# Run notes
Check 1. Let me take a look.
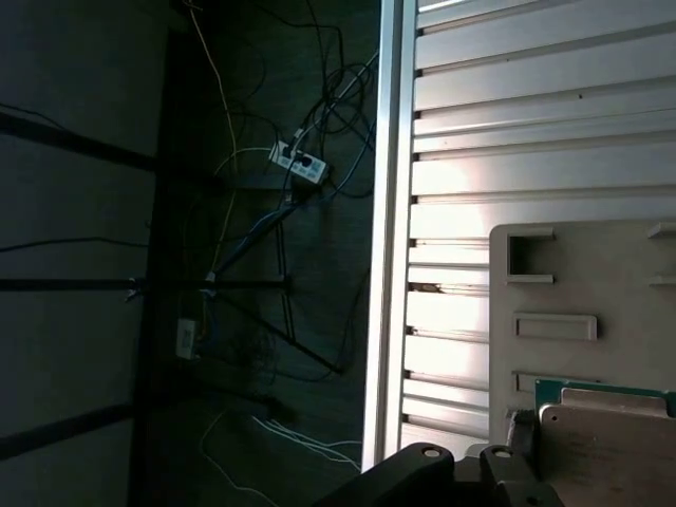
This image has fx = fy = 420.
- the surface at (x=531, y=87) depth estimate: 336 mm.
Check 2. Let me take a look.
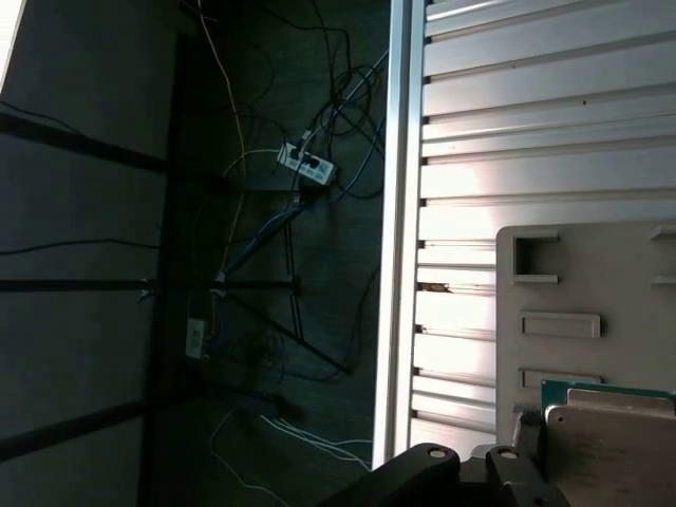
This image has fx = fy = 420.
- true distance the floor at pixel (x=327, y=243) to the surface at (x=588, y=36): 1108 mm.
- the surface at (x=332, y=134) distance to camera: 1434 mm.
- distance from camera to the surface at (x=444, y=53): 371 mm.
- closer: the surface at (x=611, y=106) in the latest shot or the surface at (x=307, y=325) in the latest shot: The surface at (x=611, y=106) in the latest shot.
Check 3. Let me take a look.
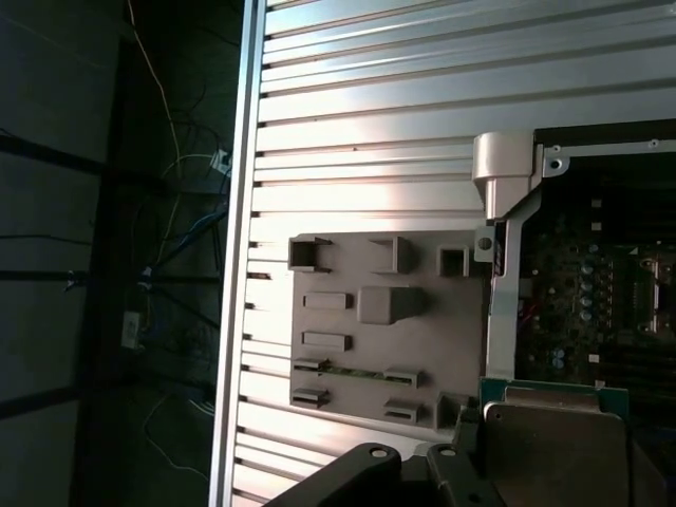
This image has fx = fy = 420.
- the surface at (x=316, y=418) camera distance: 452 mm.
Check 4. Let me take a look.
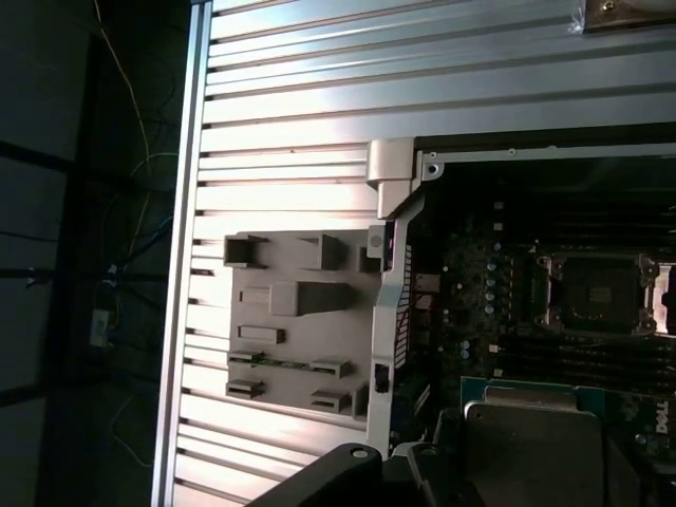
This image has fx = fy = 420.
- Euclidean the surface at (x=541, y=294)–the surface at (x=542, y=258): 28 mm.
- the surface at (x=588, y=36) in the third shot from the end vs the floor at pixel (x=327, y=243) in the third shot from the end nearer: The surface at (x=588, y=36) in the third shot from the end.
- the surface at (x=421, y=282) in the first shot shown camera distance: 352 mm.
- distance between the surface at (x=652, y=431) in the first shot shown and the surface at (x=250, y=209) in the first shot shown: 1516 mm.
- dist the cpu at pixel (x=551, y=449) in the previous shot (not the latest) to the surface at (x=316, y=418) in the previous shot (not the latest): 347 mm.
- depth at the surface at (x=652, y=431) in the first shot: 125 mm.
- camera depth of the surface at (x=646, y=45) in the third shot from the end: 323 mm.
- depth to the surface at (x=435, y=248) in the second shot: 369 mm.
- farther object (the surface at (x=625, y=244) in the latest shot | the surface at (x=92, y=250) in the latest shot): The surface at (x=92, y=250) in the latest shot.
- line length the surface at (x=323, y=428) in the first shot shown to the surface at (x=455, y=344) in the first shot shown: 1178 mm.
